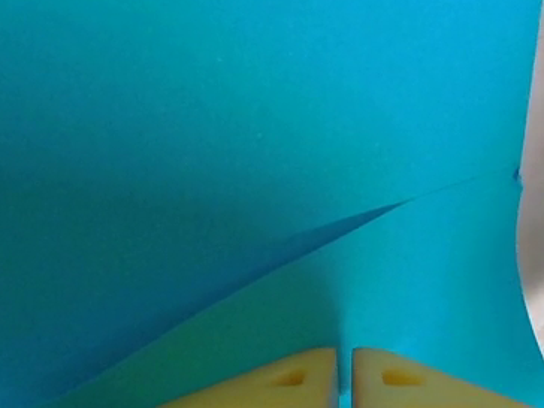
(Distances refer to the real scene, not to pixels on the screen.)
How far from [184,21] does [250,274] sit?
3.4 cm

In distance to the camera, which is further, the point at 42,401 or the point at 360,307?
the point at 360,307

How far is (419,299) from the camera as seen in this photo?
104mm

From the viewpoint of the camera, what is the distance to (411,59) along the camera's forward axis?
3.42 inches

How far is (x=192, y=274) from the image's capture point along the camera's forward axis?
2.97 inches

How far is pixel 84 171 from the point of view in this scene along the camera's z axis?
64 millimetres

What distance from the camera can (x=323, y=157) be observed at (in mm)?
83

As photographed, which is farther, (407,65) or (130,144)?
(407,65)

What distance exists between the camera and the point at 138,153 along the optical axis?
6.6cm

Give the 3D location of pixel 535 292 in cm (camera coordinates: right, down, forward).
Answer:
(6.3, 2.1, 13.6)

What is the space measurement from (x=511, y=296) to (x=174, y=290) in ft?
0.27

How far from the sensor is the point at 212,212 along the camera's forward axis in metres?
0.07

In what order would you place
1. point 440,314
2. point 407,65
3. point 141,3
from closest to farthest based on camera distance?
point 141,3
point 407,65
point 440,314

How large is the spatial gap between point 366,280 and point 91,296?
0.04 meters

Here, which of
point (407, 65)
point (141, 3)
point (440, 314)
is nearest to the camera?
point (141, 3)

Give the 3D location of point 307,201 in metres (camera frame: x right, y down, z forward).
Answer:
(0.005, 0.000, 0.083)

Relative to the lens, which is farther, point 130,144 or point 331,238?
point 331,238

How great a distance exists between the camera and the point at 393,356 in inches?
3.40

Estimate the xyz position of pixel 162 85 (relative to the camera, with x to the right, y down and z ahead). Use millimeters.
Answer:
(-12, -13, 65)

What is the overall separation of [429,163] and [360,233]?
0.70 inches

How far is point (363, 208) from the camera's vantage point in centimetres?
9.1

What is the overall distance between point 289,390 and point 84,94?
0.04m
